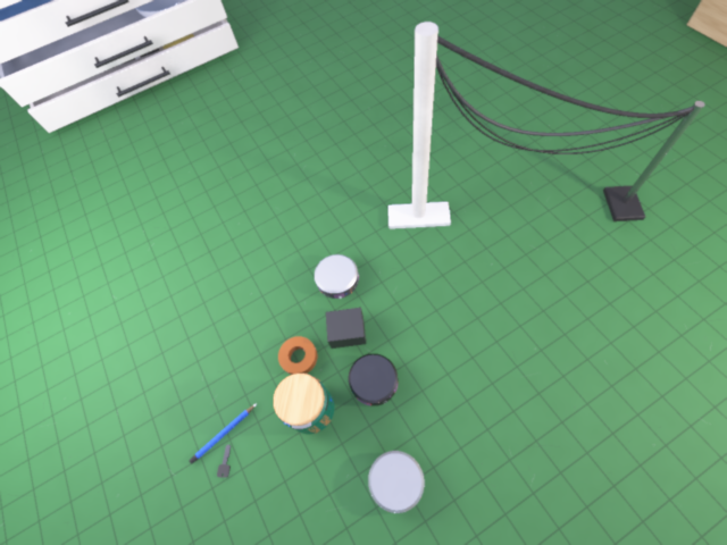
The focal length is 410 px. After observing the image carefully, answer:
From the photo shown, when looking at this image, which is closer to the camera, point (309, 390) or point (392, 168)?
point (309, 390)

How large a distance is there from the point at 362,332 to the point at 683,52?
1084 mm

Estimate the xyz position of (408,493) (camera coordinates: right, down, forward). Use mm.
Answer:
(67, 331, 616)

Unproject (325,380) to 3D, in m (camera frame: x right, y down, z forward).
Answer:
(-0.068, 0.195, 0.741)

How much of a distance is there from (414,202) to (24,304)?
2.786 ft

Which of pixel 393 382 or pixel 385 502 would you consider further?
pixel 393 382

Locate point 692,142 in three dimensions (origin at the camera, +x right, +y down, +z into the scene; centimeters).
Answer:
(72.3, -28.6, 90.6)

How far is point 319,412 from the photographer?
0.629m

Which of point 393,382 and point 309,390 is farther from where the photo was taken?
point 393,382

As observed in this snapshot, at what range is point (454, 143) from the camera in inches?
38.14

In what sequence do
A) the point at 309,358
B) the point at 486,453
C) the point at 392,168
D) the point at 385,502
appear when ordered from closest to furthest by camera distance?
1. the point at 385,502
2. the point at 486,453
3. the point at 309,358
4. the point at 392,168

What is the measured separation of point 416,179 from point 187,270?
20.19 inches

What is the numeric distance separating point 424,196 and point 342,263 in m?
0.206

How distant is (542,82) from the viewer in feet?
3.394

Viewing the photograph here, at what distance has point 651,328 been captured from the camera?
2.391 feet

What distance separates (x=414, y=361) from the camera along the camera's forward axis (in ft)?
2.433

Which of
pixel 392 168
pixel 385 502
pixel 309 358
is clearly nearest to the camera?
pixel 385 502

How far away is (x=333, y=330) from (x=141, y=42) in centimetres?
91.2

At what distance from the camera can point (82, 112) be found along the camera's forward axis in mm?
1101

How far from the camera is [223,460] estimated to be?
0.692 m

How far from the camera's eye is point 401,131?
3.291 ft

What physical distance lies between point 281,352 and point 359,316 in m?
0.159

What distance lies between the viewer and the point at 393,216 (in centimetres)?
87.2
